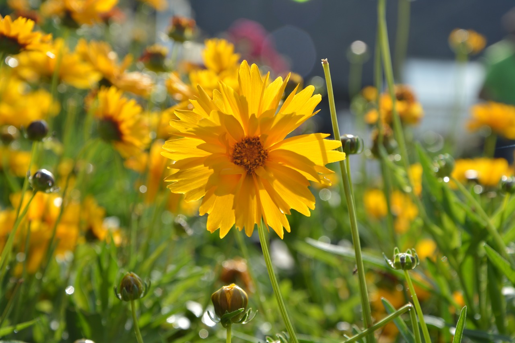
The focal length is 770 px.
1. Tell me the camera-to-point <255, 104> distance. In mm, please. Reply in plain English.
About 230 millimetres.
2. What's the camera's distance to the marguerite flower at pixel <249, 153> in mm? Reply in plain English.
That's 233 millimetres.
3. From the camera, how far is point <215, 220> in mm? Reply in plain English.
The depth is 229 millimetres.
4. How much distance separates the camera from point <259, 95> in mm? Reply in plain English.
Maybe 229 millimetres.
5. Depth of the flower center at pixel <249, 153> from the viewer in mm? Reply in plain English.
I'd say 233 millimetres.
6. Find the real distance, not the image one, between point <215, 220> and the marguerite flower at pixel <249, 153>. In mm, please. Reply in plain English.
About 23 millimetres apart.
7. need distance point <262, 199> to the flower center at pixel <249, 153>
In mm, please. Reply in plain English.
Close to 14 millimetres.
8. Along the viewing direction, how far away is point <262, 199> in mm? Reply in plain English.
It's roughly 233 millimetres from the lens.
